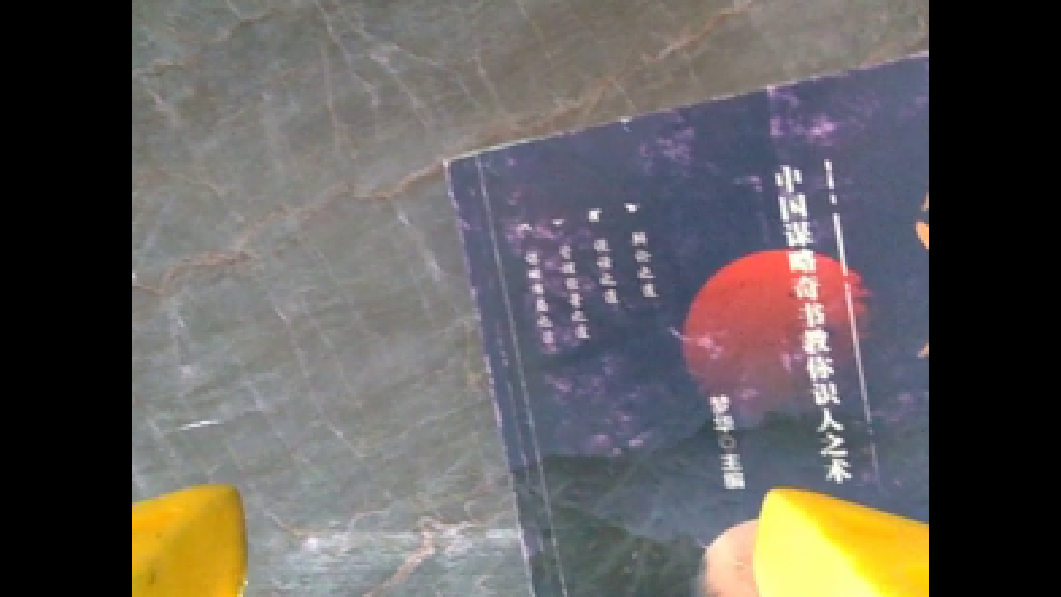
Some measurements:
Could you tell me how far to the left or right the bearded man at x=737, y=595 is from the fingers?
53 millimeters to the right.
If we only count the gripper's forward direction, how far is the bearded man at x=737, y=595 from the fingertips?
39 millimeters.
